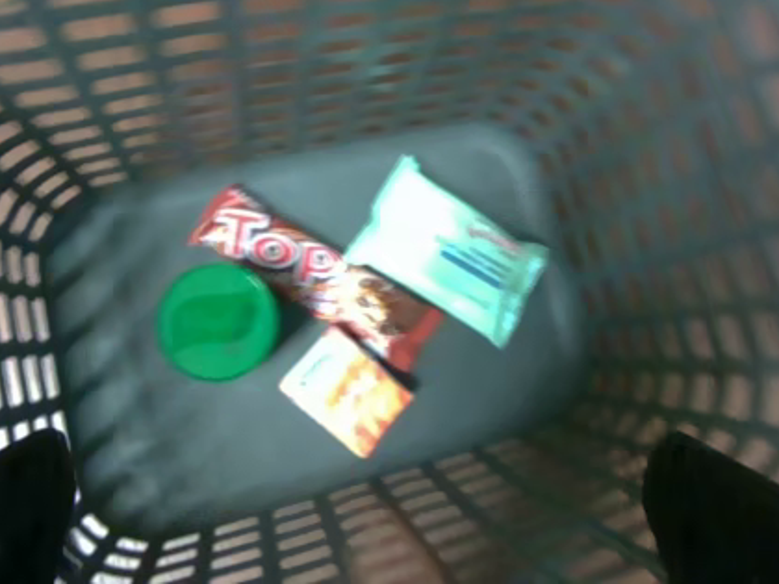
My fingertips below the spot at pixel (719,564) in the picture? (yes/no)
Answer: no
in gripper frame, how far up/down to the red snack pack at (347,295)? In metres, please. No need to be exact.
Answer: down by 0.14 metres
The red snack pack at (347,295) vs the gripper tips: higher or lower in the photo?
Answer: higher
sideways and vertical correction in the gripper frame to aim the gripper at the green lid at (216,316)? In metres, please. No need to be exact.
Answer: left by 0.08 metres / down by 0.11 metres
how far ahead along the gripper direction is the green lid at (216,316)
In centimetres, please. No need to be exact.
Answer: 21 centimetres
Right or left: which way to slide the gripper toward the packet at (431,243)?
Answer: right
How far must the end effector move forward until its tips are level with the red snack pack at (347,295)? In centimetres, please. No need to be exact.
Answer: 29 centimetres
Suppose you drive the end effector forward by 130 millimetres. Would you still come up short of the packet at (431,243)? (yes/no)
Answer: yes
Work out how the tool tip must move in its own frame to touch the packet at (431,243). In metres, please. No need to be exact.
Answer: right by 0.05 metres / down by 0.11 metres / forward by 0.31 metres
